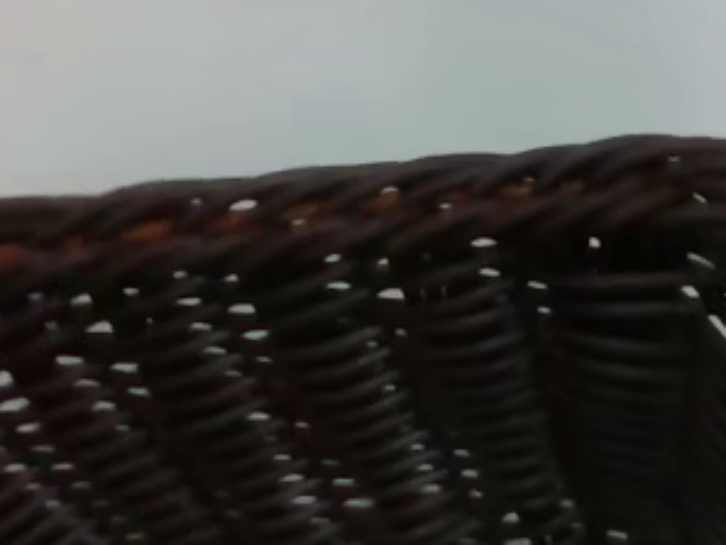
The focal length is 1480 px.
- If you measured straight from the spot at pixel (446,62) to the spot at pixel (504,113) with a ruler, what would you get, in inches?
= 0.9
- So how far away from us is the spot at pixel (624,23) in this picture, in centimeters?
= 44.6
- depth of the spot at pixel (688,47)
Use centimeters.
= 44.4
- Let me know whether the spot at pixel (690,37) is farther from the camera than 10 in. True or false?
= true
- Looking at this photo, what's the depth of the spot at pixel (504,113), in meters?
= 0.428
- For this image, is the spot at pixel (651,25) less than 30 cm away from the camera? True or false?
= false
